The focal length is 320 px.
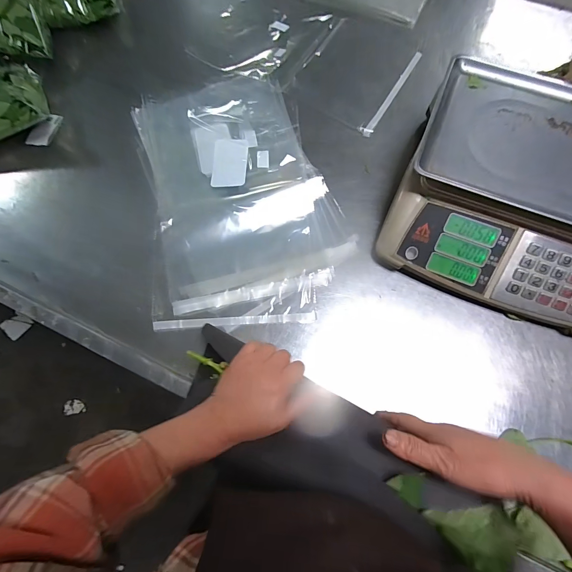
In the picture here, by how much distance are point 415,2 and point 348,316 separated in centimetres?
70.0

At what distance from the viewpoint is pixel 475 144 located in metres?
0.458

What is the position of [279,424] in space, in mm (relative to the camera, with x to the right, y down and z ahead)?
(-7, 144, 334)

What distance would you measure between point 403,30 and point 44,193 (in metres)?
0.771

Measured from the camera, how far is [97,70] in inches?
25.11

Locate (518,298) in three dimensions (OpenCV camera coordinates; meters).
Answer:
(0.329, 0.017, 0.455)

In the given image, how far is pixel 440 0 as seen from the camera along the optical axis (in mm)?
678

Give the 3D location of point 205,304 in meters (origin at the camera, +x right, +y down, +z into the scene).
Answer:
(-0.122, 0.029, 0.486)

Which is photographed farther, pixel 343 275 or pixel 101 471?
pixel 343 275

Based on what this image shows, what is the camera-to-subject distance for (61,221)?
560 mm

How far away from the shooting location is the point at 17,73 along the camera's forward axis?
564 millimetres

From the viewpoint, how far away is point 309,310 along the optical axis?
0.489 m

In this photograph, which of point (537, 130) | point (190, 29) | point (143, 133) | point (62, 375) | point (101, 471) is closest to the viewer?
point (101, 471)

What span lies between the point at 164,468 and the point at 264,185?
0.431m

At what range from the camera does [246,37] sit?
2.180 ft

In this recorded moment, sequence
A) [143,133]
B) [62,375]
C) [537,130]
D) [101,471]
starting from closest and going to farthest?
[101,471] → [537,130] → [143,133] → [62,375]

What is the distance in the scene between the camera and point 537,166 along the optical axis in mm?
454

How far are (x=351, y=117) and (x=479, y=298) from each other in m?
0.391

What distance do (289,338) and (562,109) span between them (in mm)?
528

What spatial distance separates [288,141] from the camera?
22.38 inches

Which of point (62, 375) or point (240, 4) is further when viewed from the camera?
point (62, 375)

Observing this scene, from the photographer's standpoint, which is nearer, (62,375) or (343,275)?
(343,275)

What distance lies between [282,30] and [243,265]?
1.729ft
